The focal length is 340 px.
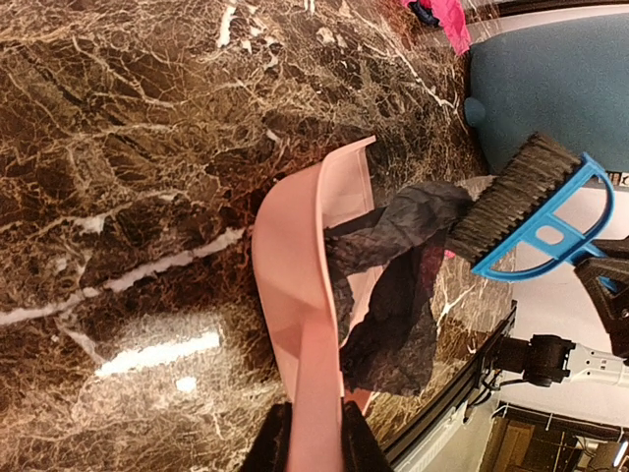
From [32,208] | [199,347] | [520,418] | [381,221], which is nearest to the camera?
[32,208]

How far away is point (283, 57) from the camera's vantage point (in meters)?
0.163

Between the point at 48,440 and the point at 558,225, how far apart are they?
269 millimetres

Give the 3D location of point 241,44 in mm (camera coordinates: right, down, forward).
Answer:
(-32, -93, 144)

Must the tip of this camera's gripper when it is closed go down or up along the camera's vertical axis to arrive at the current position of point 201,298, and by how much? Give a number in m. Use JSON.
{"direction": "up", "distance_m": 0.027}

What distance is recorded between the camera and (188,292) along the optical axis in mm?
137

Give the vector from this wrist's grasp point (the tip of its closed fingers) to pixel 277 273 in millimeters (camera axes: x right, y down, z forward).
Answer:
(-13, -40, 35)

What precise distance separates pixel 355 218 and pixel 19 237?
6.15 inches

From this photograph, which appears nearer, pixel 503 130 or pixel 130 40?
pixel 130 40

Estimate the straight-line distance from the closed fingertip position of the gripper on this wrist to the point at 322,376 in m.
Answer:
0.013

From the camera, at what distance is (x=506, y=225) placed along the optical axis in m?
0.168

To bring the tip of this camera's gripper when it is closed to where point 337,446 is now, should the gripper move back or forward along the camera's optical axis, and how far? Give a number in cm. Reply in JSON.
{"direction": "back", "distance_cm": 2.5}

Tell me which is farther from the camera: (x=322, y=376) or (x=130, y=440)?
(x=130, y=440)

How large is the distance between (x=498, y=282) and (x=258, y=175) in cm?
51.5

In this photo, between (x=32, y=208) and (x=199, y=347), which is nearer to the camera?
(x=32, y=208)

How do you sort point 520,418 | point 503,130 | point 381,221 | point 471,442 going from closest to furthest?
point 381,221 → point 503,130 → point 471,442 → point 520,418

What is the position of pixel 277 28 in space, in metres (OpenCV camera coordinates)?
(-0.015, -0.113, 0.158)

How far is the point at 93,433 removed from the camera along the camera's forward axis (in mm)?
105

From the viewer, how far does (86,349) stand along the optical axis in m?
0.106

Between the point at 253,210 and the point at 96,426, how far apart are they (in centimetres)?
12.1

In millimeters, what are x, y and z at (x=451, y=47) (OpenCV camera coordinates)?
(172, -223, 330)

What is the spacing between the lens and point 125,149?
0.371 ft

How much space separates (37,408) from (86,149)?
0.101m

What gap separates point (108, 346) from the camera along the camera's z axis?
0.112m

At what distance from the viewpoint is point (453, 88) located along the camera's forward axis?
33.0 cm

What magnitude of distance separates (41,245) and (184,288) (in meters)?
0.062

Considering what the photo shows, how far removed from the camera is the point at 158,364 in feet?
0.418
